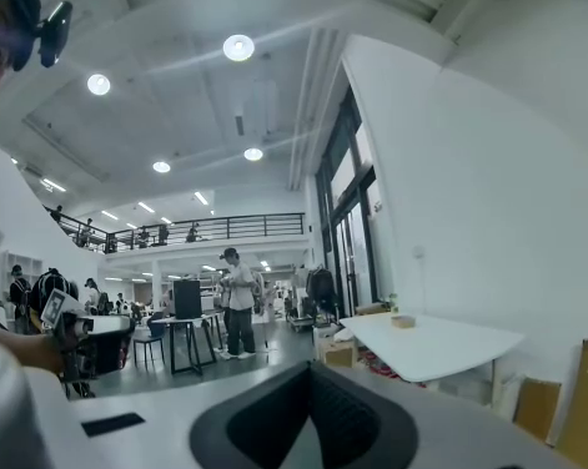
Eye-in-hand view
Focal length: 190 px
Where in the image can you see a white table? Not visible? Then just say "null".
(435, 342)
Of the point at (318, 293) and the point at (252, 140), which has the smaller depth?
the point at (318, 293)
